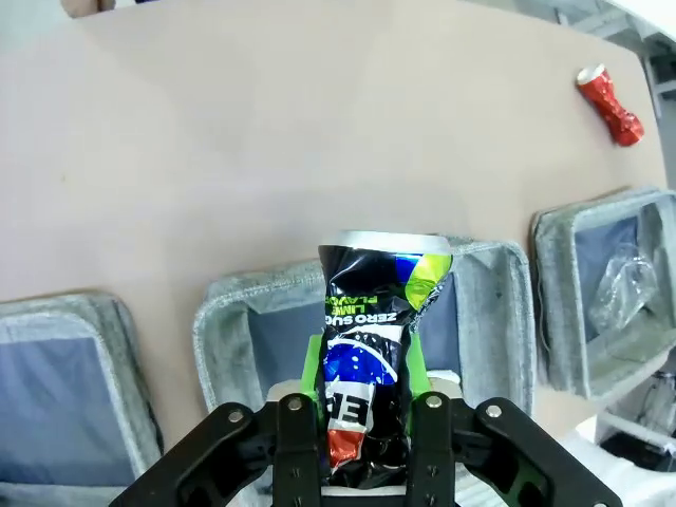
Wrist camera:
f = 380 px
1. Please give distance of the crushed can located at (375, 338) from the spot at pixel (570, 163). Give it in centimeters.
About 45.0 cm
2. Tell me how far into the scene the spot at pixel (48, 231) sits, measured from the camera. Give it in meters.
About 0.276 m
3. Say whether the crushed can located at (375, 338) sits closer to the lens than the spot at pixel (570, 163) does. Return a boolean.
True
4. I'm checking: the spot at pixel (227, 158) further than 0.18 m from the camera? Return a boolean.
True
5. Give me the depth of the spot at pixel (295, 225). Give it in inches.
About 13.4 in
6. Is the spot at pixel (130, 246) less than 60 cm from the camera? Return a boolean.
True
